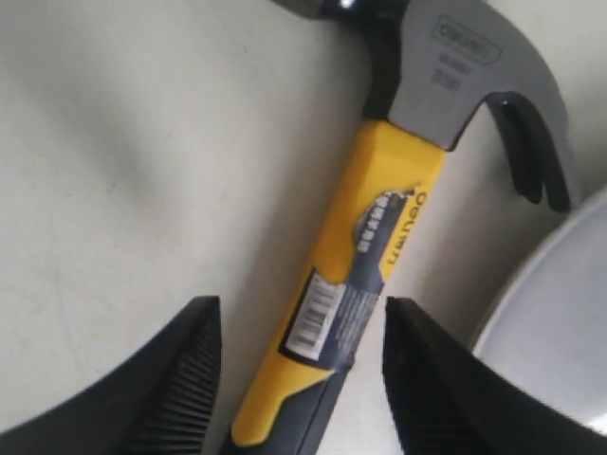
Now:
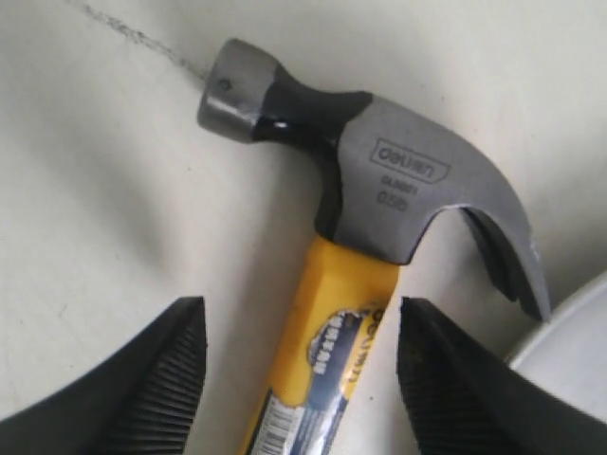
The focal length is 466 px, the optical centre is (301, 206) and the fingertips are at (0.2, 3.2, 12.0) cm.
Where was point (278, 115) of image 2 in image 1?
out of view
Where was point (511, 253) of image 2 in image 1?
[548, 142]
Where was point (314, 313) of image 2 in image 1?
[362, 193]
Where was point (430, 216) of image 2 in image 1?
[478, 100]
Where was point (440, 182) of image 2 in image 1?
[491, 65]
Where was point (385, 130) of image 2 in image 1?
[447, 7]
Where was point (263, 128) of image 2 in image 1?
[329, 4]
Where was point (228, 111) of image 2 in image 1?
out of view
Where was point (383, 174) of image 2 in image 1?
[442, 52]
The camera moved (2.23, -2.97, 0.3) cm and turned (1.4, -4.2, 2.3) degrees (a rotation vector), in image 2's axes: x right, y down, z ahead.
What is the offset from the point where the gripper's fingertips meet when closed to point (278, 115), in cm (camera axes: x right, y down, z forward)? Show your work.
In image 1: out of view, so can't triangulate
Depth by eye ≈ 10.8 cm
Right of the camera = (x − centre x) × depth / focal length = (278 − 301) × 10.8 / 466 = -0.5 cm
Down from the camera = (y − centre y) × depth / focal length = (115 − 206) × 10.8 / 466 = -2.1 cm
Offset = (right, down, depth) − fingertips = (-0.5, -2.1, 10.8) − (0.2, 3.2, 12.0) = (-0.7, -5.3, -1.2) cm
Between the fingers? no
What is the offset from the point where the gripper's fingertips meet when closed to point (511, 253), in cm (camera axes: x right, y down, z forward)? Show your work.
In image 1: (548, 142)
Lens distortion: small
Corrected for the turn = (548, 142) rotated by (-1.4, 4.2, -2.3) degrees = (590, 140)
Shift in y = 140 − 253 = -113 px
Pixels from centre = 140 − 206 = -66 px
Depth = (focal length × move down − pixels from centre × move ahead) / shift = (466 × (-2.97) − (-66) × 0.3) / (-113) = (-1384.02 − (-19.8)) / (-113) = -1364.22 / (-113) = 12.1 cm
Right of the camera = (x − centre x) × depth / focal length = (511 − 301) × 12.1 / 466 = 5.5 cm
Down from the camera = (y − centre y) × depth / focal length = (253 − 206) × 12.1 / 466 = 1.2 cm
Offset = (right, down, depth) − fingertips = (5.5, 1.2, 12.1) − (0.2, 3.2, 12.0) = (5.3, -2.0, 0.1) cm
Between the fingers? no
